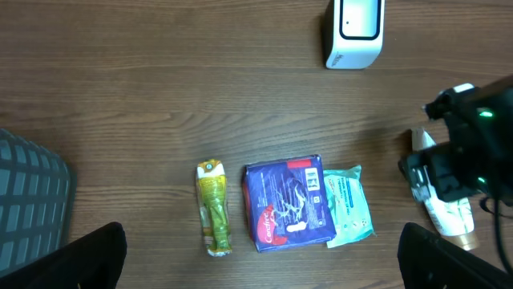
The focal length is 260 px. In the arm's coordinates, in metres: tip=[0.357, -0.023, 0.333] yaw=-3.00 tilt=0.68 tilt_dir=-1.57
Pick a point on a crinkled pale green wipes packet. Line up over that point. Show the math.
Crinkled pale green wipes packet: pixel (348, 205)
Where the gripper would land: (231, 210)
Error right in the image ~ 0.185 m
Error up in the image ~ 0.010 m
Image right, in the arm's axes = (cos(yaw), sin(yaw)) = (cos(-3.00), sin(-3.00)) = (-0.990, -0.141)
Image up, in the arm's axes = (-sin(yaw), cos(yaw)) = (0.141, -0.990)
Move = error right * image right + error up * image up = 0.185 * (-0.990, -0.141) + 0.010 * (0.141, -0.990) = (-0.182, -0.036) m
Goal = tip + move = (0.357, -0.023) + (-0.182, -0.036) = (0.175, -0.059) m
Length of the move = sqrt((-0.182)**2 + (-0.036)**2) = 0.186 m
Lined up to begin with (within 0.02 m)? 0.186 >= 0.02, so no
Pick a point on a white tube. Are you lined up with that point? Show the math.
White tube: pixel (450, 213)
Where the gripper would land: (231, 210)
Error right in the image ~ 0.342 m
Error up in the image ~ -0.002 m
Image right, in the arm's axes = (cos(yaw), sin(yaw)) = (cos(-3.00), sin(-3.00)) = (-0.990, -0.141)
Image up, in the arm's axes = (-sin(yaw), cos(yaw)) = (0.141, -0.990)
Move = error right * image right + error up * image up = 0.342 * (-0.990, -0.141) + (-0.002) * (0.141, -0.990) = (-0.339, -0.046) m
Goal = tip + move = (0.357, -0.023) + (-0.339, -0.046) = (0.018, -0.069) m
Length of the move = sqrt((-0.339)**2 + (-0.046)**2) = 0.342 m
Lined up (within 0.02 m)? 0.342 >= 0.02, so no
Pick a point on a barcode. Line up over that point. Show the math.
Barcode: pixel (310, 172)
Where the gripper would land: (231, 210)
Error right in the image ~ 0.115 m
Error up in the image ~ 0.058 m
Image right, in the arm's axes = (cos(yaw), sin(yaw)) = (cos(-3.00), sin(-3.00)) = (-0.990, -0.141)
Image up, in the arm's axes = (-sin(yaw), cos(yaw)) = (0.141, -0.990)
Move = error right * image right + error up * image up = 0.115 * (-0.990, -0.141) + 0.058 * (0.141, -0.990) = (-0.106, -0.074) m
Goal = tip + move = (0.357, -0.023) + (-0.106, -0.074) = (0.251, -0.097) m
Length of the move = sqrt((-0.106)**2 + (-0.074)**2) = 0.129 m
Lined up to begin with (within 0.02 m)? 0.129 >= 0.02, so no
